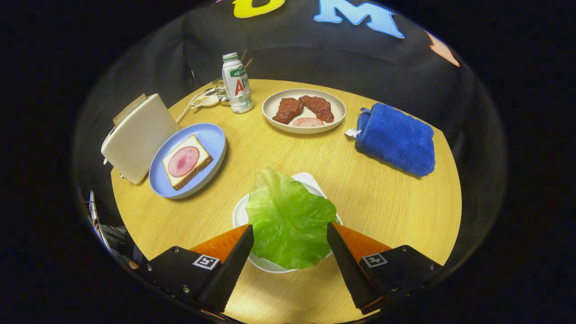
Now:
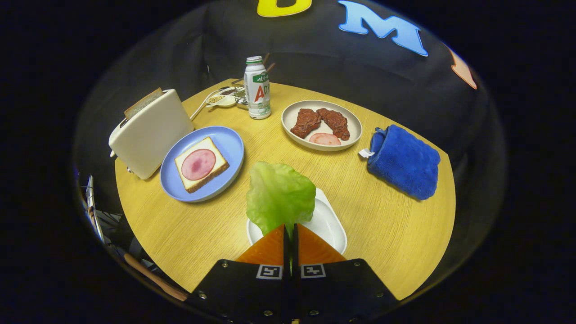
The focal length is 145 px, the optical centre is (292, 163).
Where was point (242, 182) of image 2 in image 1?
[225, 173]
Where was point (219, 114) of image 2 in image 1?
[204, 114]
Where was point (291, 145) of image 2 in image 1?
[274, 132]
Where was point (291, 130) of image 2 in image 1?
[273, 118]
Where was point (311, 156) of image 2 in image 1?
[295, 140]
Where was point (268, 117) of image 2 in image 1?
[250, 110]
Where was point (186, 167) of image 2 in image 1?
[172, 165]
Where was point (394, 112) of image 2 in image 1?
[379, 94]
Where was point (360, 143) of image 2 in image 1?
[345, 124]
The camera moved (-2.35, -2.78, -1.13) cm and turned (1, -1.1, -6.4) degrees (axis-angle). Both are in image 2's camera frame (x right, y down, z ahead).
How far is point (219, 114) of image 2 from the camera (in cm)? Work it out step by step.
In image 1: (204, 114)
Lens distortion: too large to triangulate
Depth by eye ≈ 39.5 cm
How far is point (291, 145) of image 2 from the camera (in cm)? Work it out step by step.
In image 1: (274, 132)
Lens distortion: too large to triangulate
Depth by eye ≈ 31.8 cm
